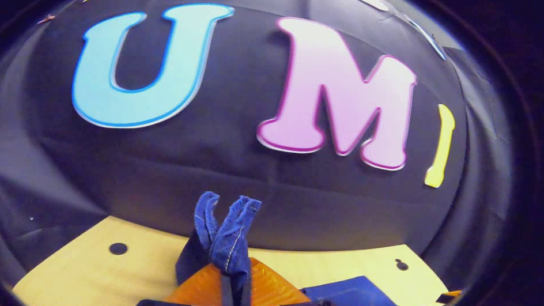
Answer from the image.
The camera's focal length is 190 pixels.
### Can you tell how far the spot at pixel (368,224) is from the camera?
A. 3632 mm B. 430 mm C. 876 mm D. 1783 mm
B

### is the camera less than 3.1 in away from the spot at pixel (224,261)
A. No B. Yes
A

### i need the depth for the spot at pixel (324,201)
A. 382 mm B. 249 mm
A

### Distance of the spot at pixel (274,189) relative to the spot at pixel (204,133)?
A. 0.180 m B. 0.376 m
A

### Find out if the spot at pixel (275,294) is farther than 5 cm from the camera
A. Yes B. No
A

